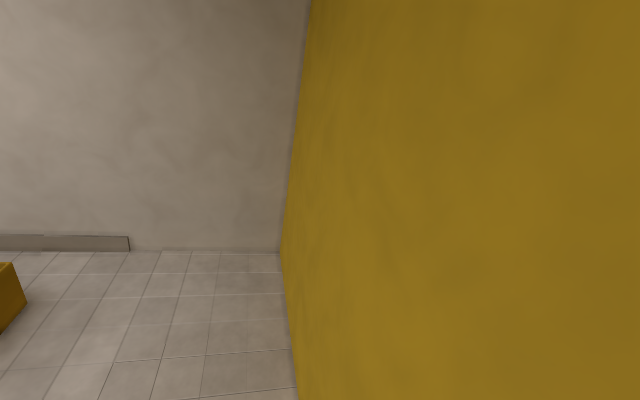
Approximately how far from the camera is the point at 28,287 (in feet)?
8.00

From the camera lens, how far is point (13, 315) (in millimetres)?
2166

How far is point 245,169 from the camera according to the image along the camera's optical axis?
2.87 meters

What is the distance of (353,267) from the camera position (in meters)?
1.16

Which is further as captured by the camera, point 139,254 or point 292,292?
point 139,254

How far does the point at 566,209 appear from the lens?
0.40 meters

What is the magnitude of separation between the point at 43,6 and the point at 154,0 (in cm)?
73.0

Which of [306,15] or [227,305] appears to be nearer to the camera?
[306,15]

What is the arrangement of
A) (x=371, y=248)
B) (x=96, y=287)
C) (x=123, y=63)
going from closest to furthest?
(x=371, y=248) → (x=123, y=63) → (x=96, y=287)

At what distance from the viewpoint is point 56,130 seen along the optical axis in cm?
239.0

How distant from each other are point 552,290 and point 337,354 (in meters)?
1.06

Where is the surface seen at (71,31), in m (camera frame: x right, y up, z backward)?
(-1.810, 1.227, -2.117)

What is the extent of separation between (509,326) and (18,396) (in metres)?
2.68

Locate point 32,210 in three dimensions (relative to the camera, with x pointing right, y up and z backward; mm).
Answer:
(-2619, -96, -2648)

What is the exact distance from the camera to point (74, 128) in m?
2.41

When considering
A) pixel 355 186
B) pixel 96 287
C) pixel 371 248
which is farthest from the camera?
pixel 96 287

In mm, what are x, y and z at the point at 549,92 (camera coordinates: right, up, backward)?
(344, 161, -436)

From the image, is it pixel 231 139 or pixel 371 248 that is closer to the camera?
pixel 371 248

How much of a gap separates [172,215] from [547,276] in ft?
10.20

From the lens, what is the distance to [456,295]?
60.0 cm

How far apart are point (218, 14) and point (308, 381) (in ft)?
8.77

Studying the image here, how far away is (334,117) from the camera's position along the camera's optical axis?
1.52 m

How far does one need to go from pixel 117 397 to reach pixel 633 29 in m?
2.66
